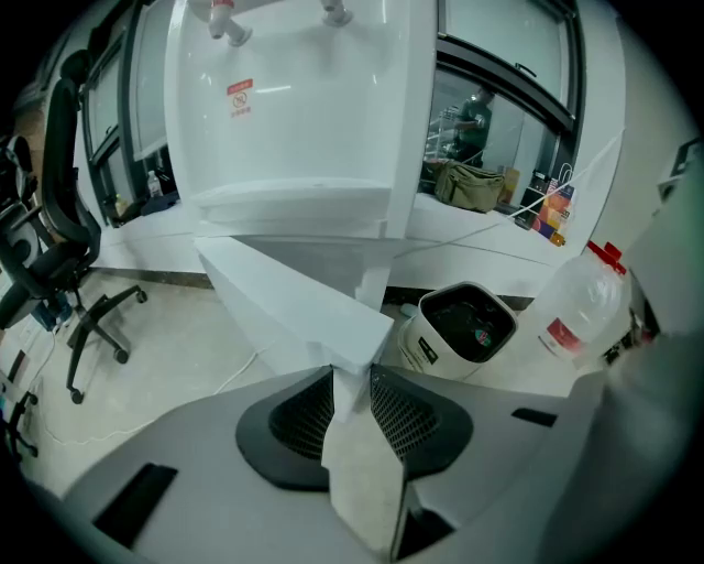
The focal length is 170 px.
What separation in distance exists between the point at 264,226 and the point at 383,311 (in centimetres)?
54.2

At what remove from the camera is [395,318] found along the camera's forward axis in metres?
0.61

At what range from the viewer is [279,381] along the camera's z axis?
80 mm

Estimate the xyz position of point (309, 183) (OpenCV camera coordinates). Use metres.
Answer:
(-0.041, -0.100, 0.150)

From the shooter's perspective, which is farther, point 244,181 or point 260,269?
point 244,181

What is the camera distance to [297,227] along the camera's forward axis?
0.577 feet

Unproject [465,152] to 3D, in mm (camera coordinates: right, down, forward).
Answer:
(627, -711, 656)

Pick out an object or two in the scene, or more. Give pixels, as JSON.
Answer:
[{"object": "clear plastic bottle", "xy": [578, 303]}, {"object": "white water dispenser", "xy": [297, 110]}]

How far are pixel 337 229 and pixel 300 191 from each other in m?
0.06

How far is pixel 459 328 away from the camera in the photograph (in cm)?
40.1

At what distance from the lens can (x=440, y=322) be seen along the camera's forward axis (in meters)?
0.42

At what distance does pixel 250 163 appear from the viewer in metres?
0.15

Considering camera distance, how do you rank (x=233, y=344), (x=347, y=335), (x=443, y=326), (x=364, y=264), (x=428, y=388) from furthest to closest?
(x=233, y=344) > (x=443, y=326) > (x=364, y=264) > (x=347, y=335) > (x=428, y=388)

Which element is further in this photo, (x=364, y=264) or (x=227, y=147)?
(x=364, y=264)

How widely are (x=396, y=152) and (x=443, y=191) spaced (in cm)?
51.7

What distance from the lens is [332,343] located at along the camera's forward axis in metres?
0.10

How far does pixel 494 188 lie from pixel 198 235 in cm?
83.4

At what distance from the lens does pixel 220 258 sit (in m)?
0.14
